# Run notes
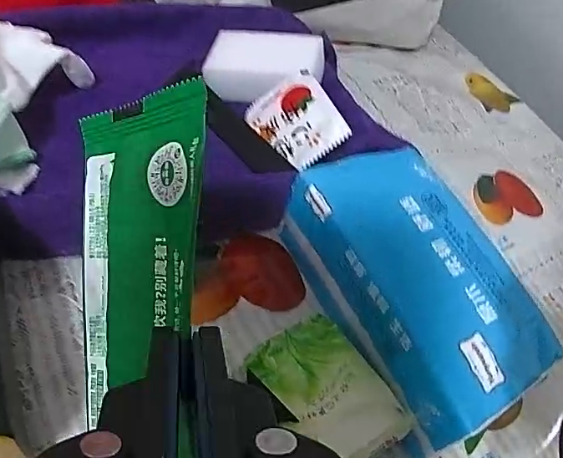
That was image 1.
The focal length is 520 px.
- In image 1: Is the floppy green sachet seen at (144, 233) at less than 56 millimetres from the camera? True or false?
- false
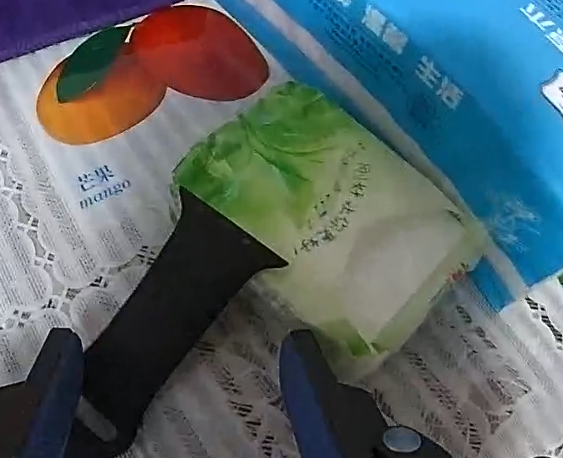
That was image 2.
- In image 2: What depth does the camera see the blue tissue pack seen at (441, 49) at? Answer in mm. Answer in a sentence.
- I'd estimate 120 millimetres.
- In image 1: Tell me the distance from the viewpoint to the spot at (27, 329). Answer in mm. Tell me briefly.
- Maybe 225 millimetres.
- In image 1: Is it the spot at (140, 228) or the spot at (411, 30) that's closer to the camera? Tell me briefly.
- The spot at (140, 228).
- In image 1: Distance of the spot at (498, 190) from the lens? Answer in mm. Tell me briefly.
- 397 millimetres.
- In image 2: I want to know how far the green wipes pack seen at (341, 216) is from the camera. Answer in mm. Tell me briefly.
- Around 130 millimetres.
